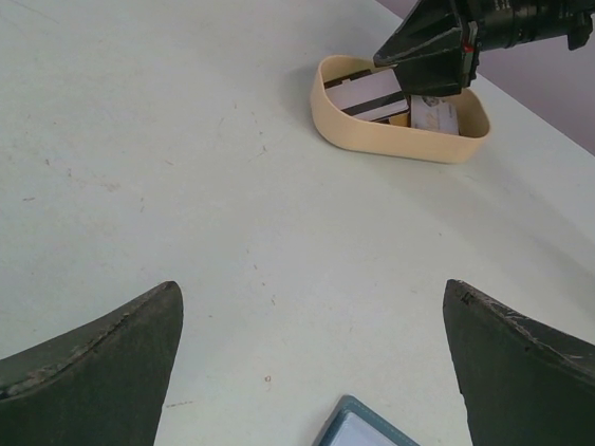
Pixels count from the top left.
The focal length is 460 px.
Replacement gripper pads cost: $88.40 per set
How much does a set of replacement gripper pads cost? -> A set of replacement gripper pads costs $88.40.
Report the depth value at pixel x=86, y=21. In cm, please. -> approximately 46.5 cm
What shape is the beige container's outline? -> It is an oblong with rounded ends.
What's the camera's distance to pixel x=384, y=344 in cm? -> approximately 33.7 cm
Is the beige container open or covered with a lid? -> The beige container is open at the top.
Depth estimate for pixel x=440, y=71, please. In cm, please. -> approximately 45.1 cm
Guess how far the beige tray at pixel x=386, y=140 is from the lens. In cm, please. -> approximately 43.5 cm
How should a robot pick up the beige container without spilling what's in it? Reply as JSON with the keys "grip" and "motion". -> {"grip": "hold the side wall gently but firmly", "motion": "wait until the other gripper is clear, then lift slowly and keep it level"}
